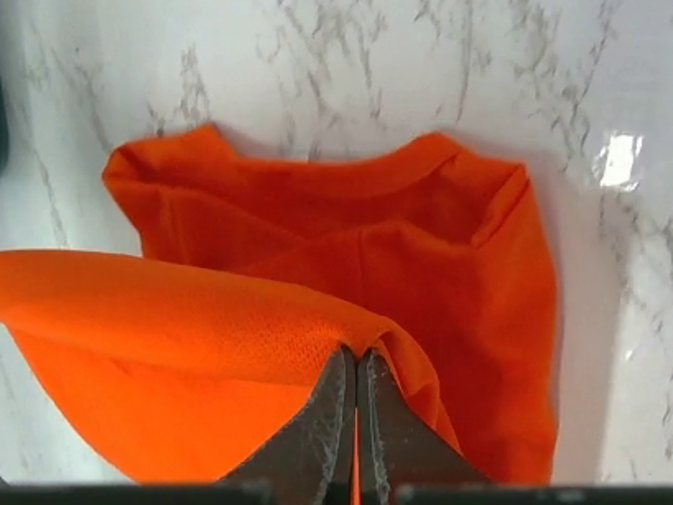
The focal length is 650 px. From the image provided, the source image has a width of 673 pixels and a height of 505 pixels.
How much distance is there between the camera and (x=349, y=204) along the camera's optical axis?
0.255 m

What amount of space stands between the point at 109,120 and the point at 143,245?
0.267 feet

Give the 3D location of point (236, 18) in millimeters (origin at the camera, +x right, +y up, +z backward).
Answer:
(-43, 100, -282)

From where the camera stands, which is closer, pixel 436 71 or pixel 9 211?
pixel 436 71

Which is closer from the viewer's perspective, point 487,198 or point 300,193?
point 487,198

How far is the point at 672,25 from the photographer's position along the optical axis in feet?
0.544

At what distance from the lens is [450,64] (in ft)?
0.705

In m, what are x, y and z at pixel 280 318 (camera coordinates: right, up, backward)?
(-0.014, -0.017, -0.169)

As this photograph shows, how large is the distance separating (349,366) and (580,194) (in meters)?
0.103

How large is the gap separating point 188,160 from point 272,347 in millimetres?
172

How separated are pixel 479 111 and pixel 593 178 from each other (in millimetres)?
44

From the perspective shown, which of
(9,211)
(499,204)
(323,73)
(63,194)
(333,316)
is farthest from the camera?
(9,211)

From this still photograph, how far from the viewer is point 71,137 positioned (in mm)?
412

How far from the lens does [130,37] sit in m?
0.340

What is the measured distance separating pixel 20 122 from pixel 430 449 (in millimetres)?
456

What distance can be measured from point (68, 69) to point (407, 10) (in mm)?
254

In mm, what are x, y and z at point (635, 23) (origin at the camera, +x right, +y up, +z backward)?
(81, 62, -172)

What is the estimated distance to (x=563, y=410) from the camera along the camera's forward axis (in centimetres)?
21.4

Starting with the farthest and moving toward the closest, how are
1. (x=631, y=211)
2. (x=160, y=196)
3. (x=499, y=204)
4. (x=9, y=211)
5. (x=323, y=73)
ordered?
(x=9, y=211) → (x=160, y=196) → (x=323, y=73) → (x=499, y=204) → (x=631, y=211)

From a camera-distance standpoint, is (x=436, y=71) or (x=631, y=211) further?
(x=436, y=71)

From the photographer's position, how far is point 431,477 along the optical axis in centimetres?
7.7

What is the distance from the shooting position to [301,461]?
0.084 metres

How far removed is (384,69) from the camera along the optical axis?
0.234 metres
